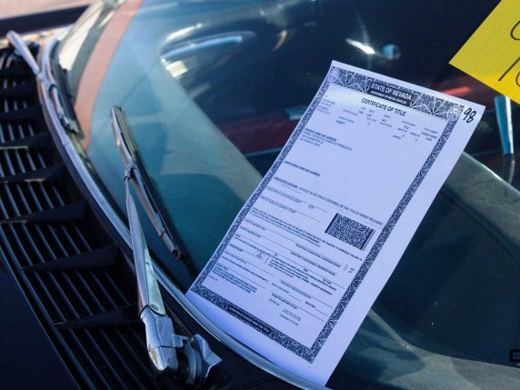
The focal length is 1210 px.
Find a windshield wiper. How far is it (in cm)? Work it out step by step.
Position in the image: (149, 283)
Edges: (111, 108), (190, 384)
Span in pixels = √((190 − 111)² + (384 − 108)²) = 287 px
Real span ≈ 24.8 cm
Depth = focal length × real span / span in pixels = 1210 × 24.8 / 287 = 104.6 cm
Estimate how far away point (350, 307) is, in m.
1.043
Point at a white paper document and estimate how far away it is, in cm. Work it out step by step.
Position in the image: (332, 217)
Edges: (247, 345), (419, 89)
Span in pixels = √((419 − 247)² + (345 − 89)²) = 308 px
Real span ≈ 27.7 cm
Depth = focal length × real span / span in pixels = 1210 × 27.7 / 308 = 108.8 cm
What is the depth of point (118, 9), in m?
1.572
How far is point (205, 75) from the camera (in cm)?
151.0
